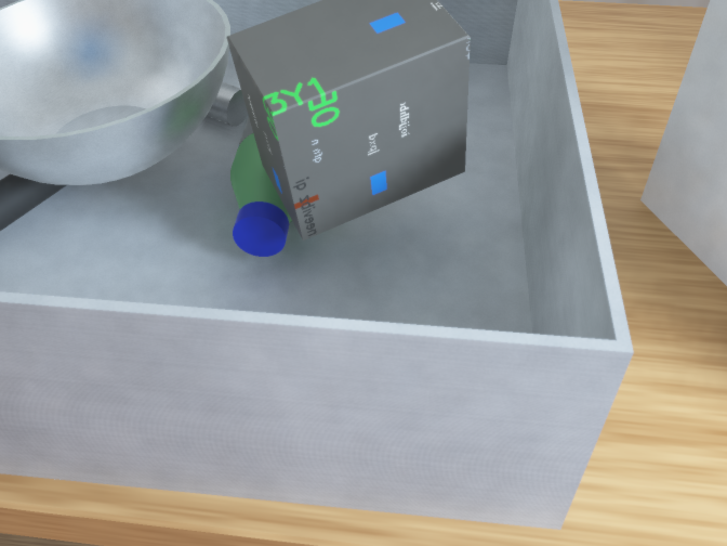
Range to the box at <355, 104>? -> 0.349m.
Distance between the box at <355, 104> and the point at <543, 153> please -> 0.127m.
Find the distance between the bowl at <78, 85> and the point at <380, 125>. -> 0.243m.
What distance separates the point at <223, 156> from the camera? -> 0.527m.
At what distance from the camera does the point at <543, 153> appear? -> 0.425m.
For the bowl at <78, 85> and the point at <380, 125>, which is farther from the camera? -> The bowl at <78, 85>.
